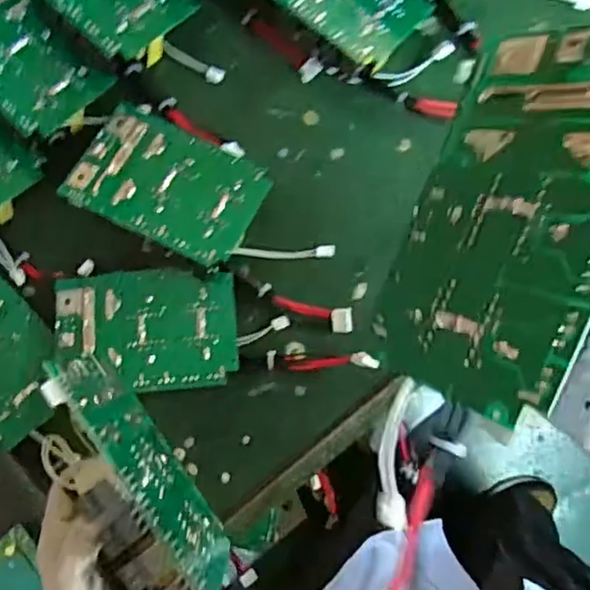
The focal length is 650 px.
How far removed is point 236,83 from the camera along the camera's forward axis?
0.637 metres

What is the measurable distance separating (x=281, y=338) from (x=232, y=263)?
86 millimetres

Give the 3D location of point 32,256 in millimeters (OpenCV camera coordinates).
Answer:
(-267, -39, 643)

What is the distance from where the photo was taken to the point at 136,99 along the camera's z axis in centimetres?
62.6

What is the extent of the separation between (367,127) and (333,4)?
0.363 feet

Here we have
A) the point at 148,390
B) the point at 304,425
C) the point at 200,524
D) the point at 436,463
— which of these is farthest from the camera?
the point at 304,425

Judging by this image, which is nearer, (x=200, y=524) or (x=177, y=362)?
(x=200, y=524)

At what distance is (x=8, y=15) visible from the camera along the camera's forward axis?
1.996 feet

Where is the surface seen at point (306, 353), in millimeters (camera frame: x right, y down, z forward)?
(10, 56, 618)

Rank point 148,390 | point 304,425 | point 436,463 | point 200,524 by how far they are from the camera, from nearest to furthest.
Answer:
point 436,463 → point 200,524 → point 148,390 → point 304,425

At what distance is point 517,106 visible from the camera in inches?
11.85

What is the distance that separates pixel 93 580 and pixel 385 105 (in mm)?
469

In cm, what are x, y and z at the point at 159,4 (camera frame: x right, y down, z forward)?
(-12.7, -26.9, 60.6)

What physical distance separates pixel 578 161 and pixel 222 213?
363 mm

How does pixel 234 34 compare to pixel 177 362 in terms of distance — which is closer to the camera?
pixel 177 362

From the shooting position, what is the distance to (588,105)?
0.271m

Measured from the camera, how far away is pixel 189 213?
57.6cm

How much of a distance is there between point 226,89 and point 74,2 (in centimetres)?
15.6

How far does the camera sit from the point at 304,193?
63.6 centimetres

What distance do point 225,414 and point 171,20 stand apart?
37.4 centimetres

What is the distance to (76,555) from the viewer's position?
1.126 feet

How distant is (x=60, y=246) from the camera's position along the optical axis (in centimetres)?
65.5

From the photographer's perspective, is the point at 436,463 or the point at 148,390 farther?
the point at 148,390
